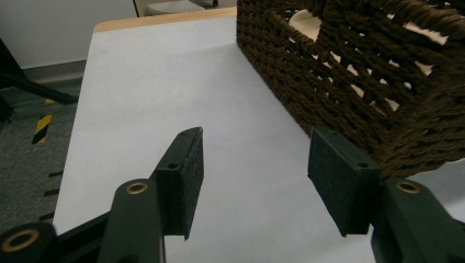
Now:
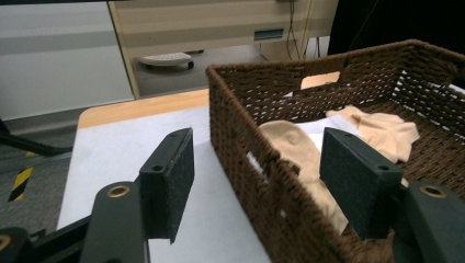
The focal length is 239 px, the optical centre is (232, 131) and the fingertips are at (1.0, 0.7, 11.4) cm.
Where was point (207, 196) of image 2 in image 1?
[236, 86]
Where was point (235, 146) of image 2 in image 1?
[270, 16]
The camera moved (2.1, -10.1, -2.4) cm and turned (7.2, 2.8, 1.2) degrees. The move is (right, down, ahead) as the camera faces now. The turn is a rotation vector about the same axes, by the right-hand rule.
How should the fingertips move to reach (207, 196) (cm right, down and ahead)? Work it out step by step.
In image 1: (236, 86)
Lens distortion: small
With the camera's turn undone = (236, 86) rotated by (-7.2, -2.8, -1.2) degrees = (224, 117)
Shift in y = 117 - 196 = -79 px
Pixels from centre = 117 - 131 = -14 px
Depth = (focal length × move down - pixels from centre × move ahead) / shift = (239 × (-10.1) - (-14) × (-2.4)) / (-79) = (-2413.9 - 33.6) / (-79) = -2447.5 / (-79) = 31.0 cm
Right of the camera = (x - centre x) × depth / focal length = (207 - 232) × 31.0 / 239 = -3.2 cm
Down from the camera = (y - centre y) × depth / focal length = (196 - 131) × 31.0 / 239 = 8.4 cm
Offset = (right, down, depth) - fingertips = (-3.2, 8.4, 31.0) - (1.0, 0.7, 11.4) = (-4.2, 7.7, 19.6) cm
Between the fingers? no
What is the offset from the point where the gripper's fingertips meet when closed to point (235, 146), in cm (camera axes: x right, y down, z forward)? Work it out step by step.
In image 1: (270, 16)
Lens distortion: small
With the camera's turn undone = (270, 16) rotated by (-7.2, -2.8, -1.2) degrees = (255, 51)
Shift in y = 51 - 146 = -95 px
Pixels from centre = 51 - 131 = -80 px
Depth = (focal length × move down - pixels from centre × move ahead) / shift = (239 × (-10.1) - (-80) × (-2.4)) / (-95) = (-2413.9 - 192) / (-95) = -2605.9 / (-95) = 27.4 cm
Right of the camera = (x - centre x) × depth / focal length = (235 - 232) × 27.4 / 239 = 0.3 cm
Down from the camera = (y - centre y) × depth / focal length = (146 - 131) × 27.4 / 239 = 1.7 cm
Offset = (right, down, depth) - fingertips = (0.3, 1.7, 27.4) - (1.0, 0.7, 11.4) = (-0.7, 1.0, 16.0) cm
Between the fingers? no
